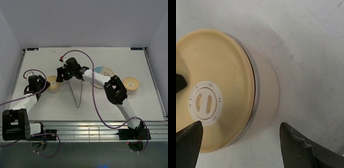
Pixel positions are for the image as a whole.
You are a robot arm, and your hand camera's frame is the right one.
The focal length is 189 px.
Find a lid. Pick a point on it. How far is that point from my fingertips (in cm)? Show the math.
Where the fingertips would meet: pixel (240, 126), depth ≈ 14.9 cm
Lid: pixel (219, 69), depth ≈ 16.6 cm
Forward = object depth - fingertip depth = 16.6 - 14.9 = 1.7 cm
Right of the fingertips ≈ -1.9 cm
Down from the fingertips ≈ -4.8 cm
Total distance = √(forward² + right² + down²) = √(1.7² + (-1.9)² + (-4.8)²) = 5.4 cm
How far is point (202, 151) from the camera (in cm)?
17.1
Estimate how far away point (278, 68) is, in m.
0.213
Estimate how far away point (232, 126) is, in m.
0.157
